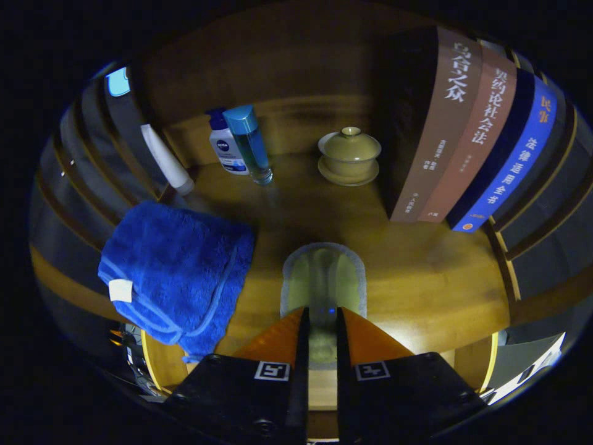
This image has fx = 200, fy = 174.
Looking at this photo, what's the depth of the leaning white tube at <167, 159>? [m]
about 0.258 m

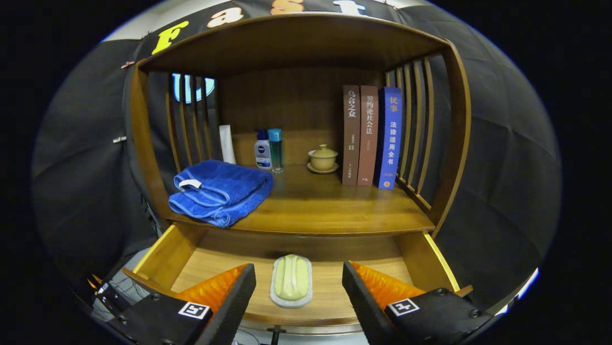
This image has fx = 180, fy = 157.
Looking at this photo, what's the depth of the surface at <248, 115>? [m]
about 0.546 m

